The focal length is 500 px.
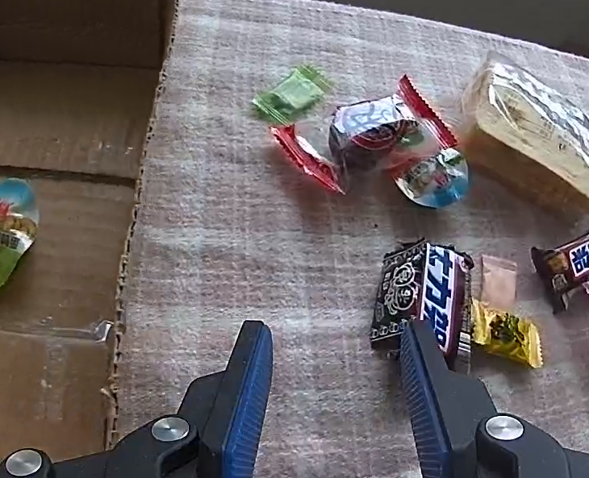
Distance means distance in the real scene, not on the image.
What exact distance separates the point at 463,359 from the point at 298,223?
10.2 cm

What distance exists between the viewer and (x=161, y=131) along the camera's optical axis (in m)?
0.255

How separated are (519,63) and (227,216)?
0.891ft

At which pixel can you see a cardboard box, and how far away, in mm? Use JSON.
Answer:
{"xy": [22, 50], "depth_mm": 248}

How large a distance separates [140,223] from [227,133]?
0.232 feet

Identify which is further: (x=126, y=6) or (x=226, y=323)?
(x=126, y=6)

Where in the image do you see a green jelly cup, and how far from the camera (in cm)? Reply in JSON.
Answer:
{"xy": [1, 236], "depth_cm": 19.3}

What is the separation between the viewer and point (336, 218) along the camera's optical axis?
0.824 feet

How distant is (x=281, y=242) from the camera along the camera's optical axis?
0.784 ft

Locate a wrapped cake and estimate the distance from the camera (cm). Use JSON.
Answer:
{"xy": [540, 135], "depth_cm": 25.4}

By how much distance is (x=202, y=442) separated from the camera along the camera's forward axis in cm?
7.9

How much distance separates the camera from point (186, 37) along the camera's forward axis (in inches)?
11.40

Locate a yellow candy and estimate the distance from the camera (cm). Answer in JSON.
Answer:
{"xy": [507, 334], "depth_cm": 22.3}

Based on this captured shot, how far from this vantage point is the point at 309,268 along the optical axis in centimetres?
23.6

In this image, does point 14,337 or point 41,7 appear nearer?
point 14,337

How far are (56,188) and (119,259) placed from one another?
51 mm

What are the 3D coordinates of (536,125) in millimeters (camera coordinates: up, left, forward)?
(64, -138, 255)

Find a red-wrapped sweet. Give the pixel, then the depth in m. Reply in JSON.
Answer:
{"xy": [369, 139], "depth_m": 0.240}

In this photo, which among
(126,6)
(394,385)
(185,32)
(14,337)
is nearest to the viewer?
(14,337)

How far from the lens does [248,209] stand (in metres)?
0.244

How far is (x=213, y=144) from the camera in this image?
10.13 inches

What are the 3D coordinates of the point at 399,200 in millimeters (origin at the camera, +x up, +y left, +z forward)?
(21, -57, 264)
